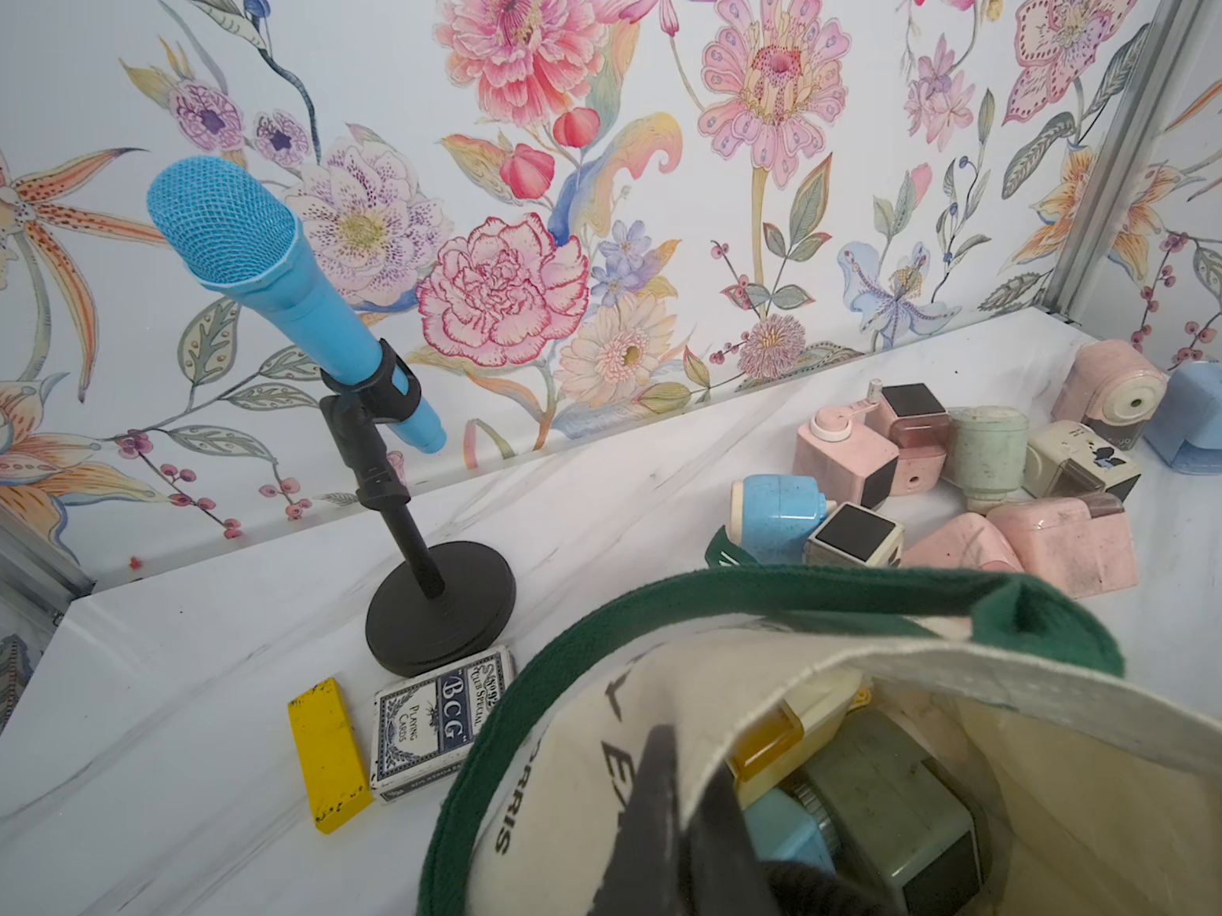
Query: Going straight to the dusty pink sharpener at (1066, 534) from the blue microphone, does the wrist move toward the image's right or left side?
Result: Right
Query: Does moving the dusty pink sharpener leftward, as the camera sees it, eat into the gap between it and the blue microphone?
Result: Yes
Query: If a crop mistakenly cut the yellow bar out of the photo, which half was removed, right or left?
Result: Left
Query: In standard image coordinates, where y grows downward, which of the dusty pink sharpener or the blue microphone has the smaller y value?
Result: The blue microphone
